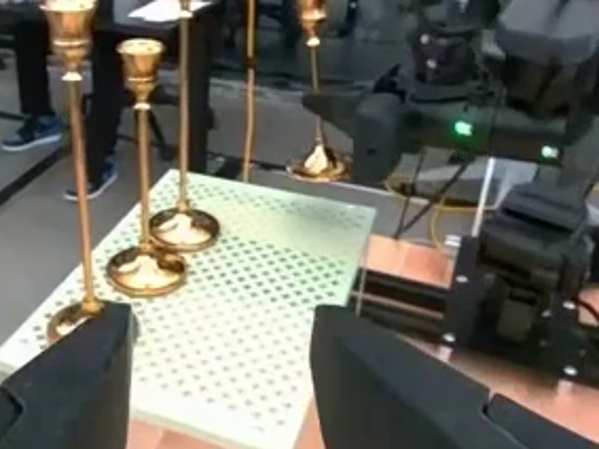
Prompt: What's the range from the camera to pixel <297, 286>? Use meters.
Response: 0.569m

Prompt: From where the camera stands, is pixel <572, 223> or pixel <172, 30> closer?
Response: pixel <572, 223>

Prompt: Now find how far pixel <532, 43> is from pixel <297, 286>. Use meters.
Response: 0.243m

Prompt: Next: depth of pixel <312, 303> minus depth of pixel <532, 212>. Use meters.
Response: -0.113m

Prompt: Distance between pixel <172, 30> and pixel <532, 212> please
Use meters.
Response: 1.445m

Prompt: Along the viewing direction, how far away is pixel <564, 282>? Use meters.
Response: 0.680m

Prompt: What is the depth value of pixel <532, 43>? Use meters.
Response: 0.474m

